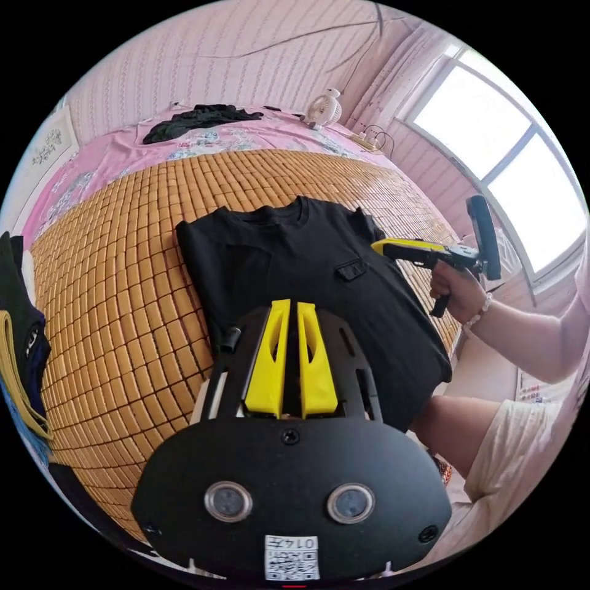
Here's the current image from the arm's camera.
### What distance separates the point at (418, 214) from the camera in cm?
71.5 centimetres

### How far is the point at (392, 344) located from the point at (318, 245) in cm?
27.2 centimetres

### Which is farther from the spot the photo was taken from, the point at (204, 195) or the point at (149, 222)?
The point at (204, 195)

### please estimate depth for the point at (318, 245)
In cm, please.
37.5 centimetres

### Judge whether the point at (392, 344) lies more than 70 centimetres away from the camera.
Nope

